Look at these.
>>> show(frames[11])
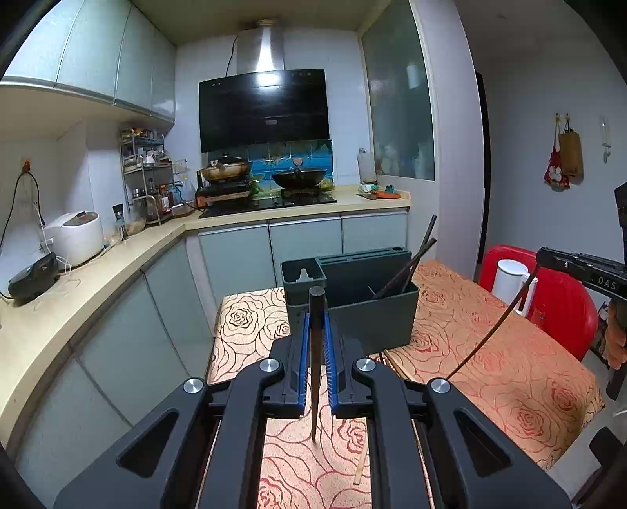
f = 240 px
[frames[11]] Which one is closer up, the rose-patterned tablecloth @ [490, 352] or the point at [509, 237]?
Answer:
The rose-patterned tablecloth @ [490, 352]
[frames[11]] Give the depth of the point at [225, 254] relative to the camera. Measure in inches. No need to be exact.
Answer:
About 47 in
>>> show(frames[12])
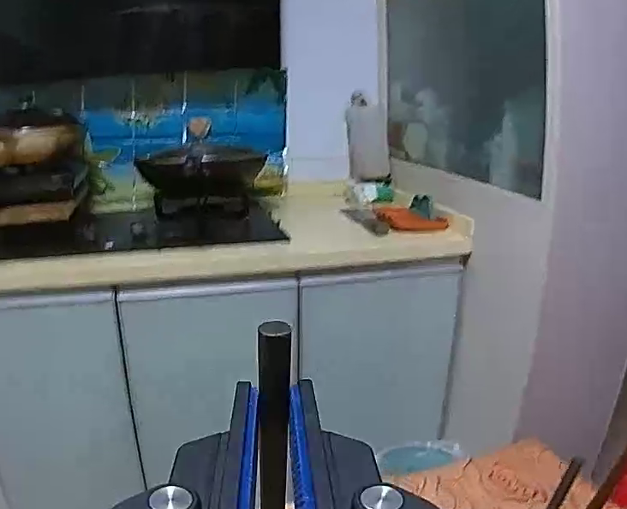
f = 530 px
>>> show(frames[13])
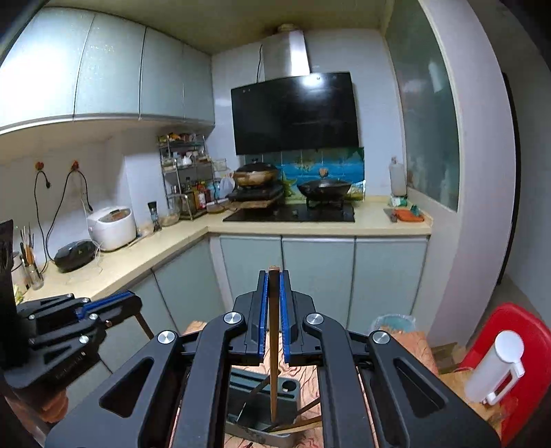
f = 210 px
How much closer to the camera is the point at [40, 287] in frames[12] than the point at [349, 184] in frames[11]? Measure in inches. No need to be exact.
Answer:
31 in
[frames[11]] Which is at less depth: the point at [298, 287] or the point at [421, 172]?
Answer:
The point at [298, 287]
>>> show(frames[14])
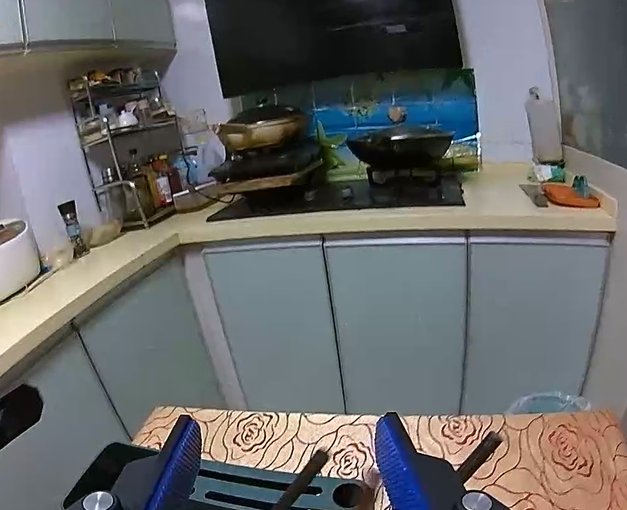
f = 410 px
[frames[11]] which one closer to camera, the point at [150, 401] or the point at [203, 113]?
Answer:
The point at [150, 401]
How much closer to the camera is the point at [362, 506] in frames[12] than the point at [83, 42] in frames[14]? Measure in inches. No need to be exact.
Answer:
38 in
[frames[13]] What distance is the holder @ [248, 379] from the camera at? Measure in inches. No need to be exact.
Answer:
About 9 in
